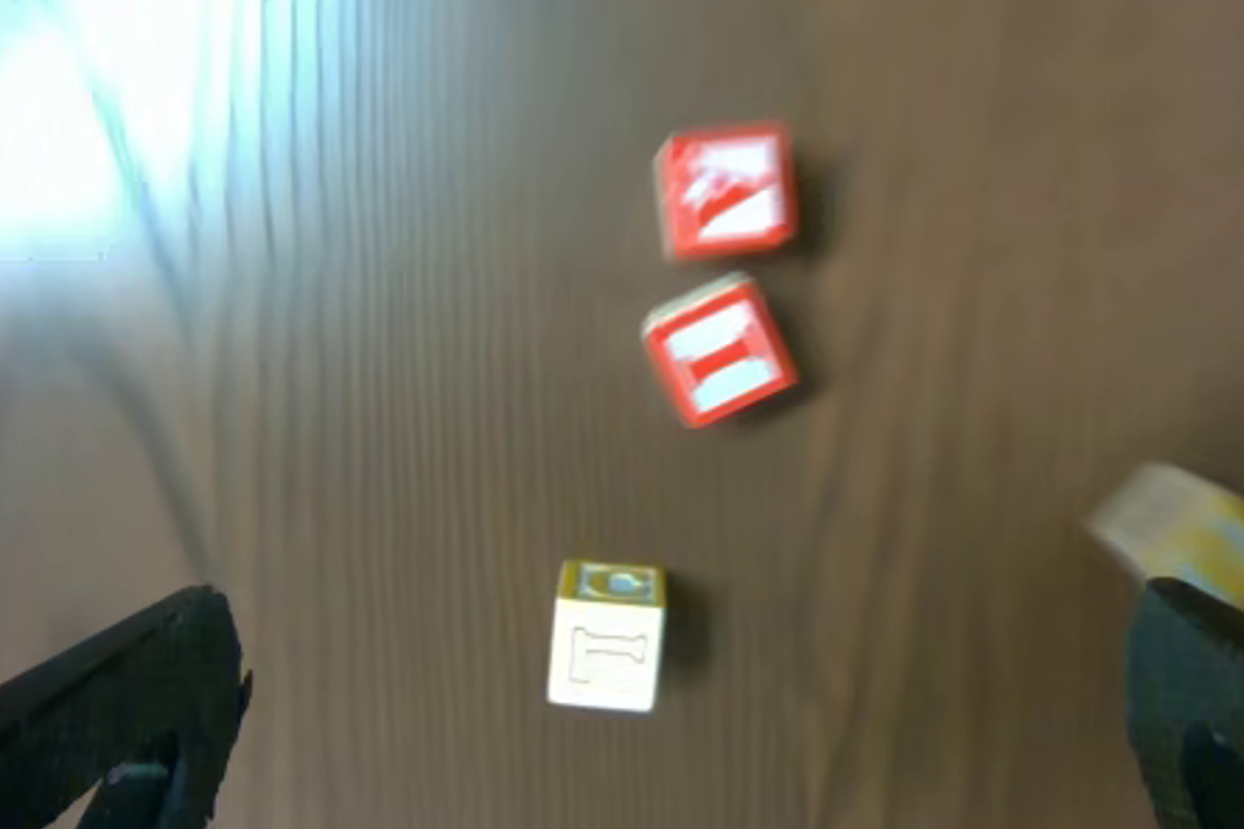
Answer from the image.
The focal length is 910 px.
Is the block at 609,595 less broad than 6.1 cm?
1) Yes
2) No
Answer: 1
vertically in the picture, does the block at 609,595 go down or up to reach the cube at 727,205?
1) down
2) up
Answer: 2
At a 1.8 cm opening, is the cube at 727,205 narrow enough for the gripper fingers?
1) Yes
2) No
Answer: 2
